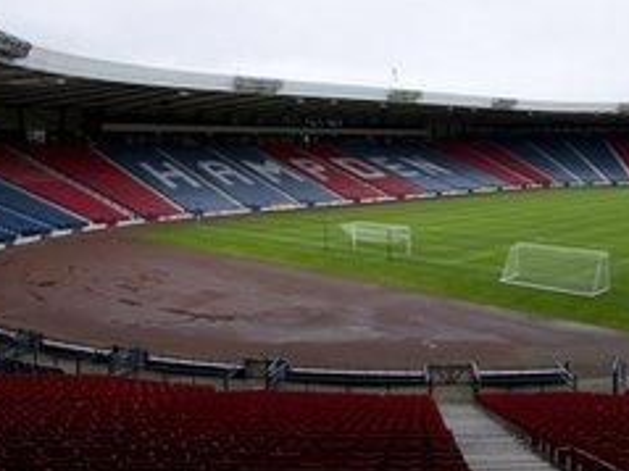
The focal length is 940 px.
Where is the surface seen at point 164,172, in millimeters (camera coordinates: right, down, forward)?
(-11962, -5193, 77004)

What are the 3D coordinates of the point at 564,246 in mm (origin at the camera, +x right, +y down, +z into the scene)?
(14032, 607, 51469)

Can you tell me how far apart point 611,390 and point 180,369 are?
12762mm

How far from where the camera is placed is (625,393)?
22.8 m

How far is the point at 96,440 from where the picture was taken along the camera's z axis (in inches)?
499

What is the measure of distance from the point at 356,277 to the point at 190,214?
28262mm

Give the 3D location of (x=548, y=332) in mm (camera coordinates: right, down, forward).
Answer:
(8346, 3455, 32920)

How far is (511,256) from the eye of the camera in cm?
4698

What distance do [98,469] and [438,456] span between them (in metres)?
4.25

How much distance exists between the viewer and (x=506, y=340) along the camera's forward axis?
106 ft

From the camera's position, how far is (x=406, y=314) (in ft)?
120

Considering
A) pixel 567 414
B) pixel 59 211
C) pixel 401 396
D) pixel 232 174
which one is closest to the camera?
pixel 567 414

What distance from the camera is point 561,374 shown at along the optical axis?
2719cm

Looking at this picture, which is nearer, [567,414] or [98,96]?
[567,414]

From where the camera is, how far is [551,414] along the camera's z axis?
59.5ft

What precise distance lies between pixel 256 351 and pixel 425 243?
2428cm

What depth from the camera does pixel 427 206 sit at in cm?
7607

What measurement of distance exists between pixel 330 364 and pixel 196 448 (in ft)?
60.2

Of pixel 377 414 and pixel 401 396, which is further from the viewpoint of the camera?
pixel 401 396

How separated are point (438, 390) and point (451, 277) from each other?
16984 mm

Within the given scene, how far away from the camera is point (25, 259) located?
1999 inches

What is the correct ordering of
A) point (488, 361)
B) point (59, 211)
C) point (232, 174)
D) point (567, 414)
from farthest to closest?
point (232, 174) → point (59, 211) → point (488, 361) → point (567, 414)

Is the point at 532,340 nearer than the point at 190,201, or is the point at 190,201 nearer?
the point at 532,340
